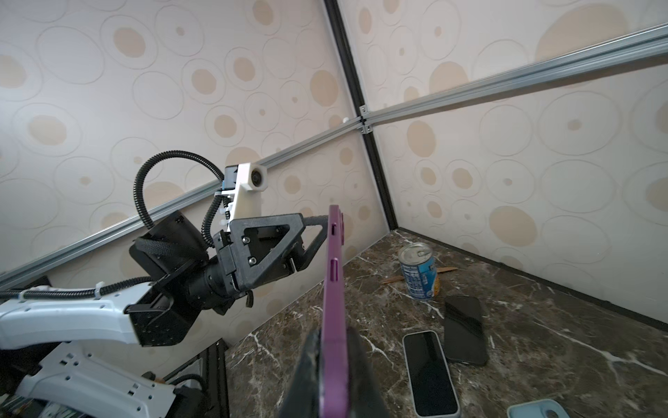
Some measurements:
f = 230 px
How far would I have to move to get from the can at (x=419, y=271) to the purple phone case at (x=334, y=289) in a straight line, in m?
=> 0.525
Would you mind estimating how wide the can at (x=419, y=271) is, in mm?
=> 79
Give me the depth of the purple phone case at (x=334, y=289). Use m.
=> 0.090
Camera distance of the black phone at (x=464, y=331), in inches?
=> 19.2
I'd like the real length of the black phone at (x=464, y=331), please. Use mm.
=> 147
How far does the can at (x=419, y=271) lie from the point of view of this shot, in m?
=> 0.559
